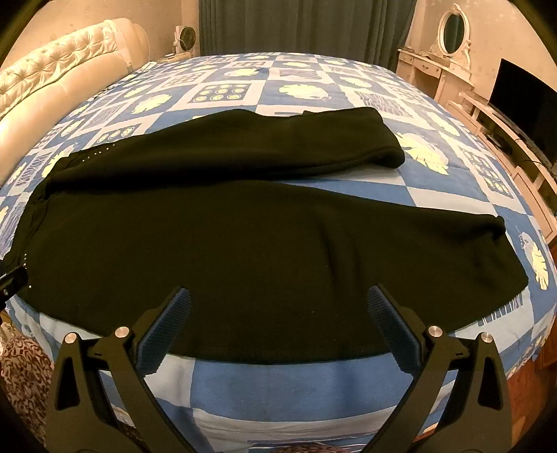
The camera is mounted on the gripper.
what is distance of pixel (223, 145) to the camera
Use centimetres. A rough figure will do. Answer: Roughly 26 centimetres.
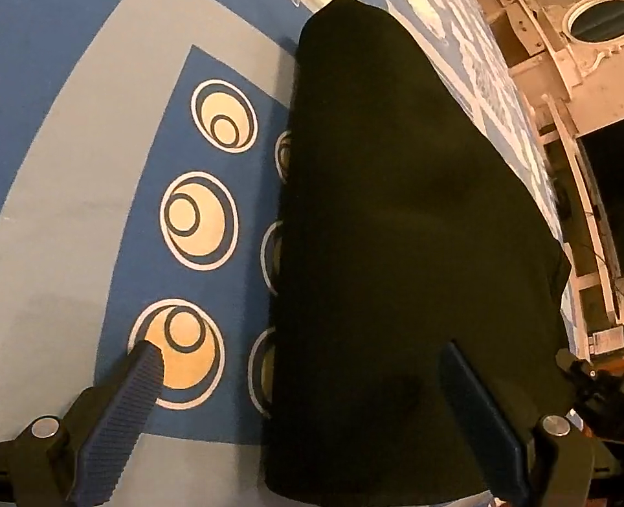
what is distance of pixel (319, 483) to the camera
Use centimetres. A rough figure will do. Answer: Roughly 12 centimetres.
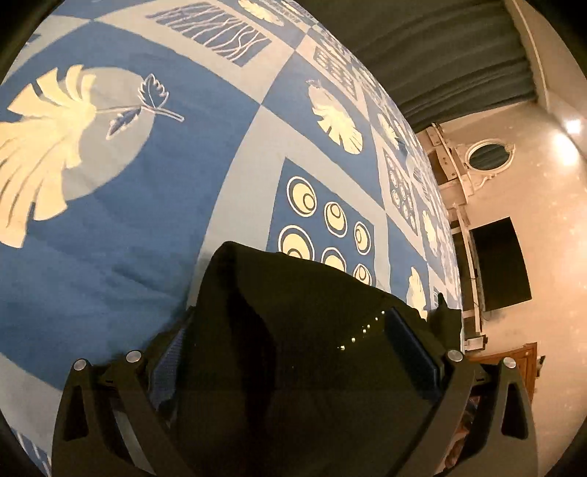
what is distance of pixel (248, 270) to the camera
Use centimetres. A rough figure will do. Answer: Roughly 12 centimetres.
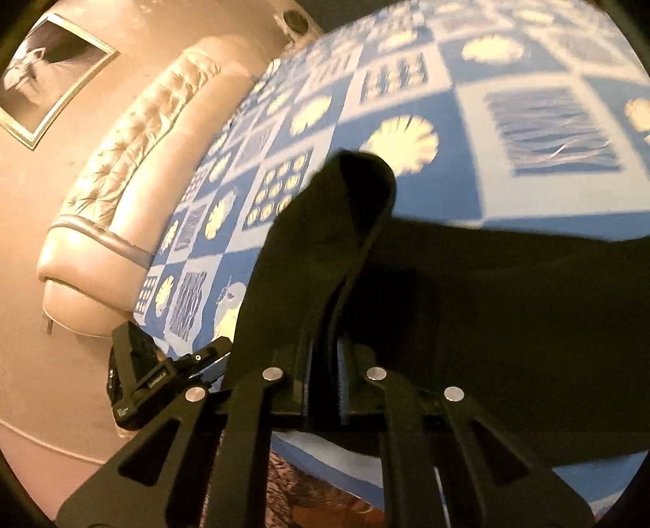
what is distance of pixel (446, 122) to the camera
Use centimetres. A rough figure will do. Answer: Roughly 27 centimetres.
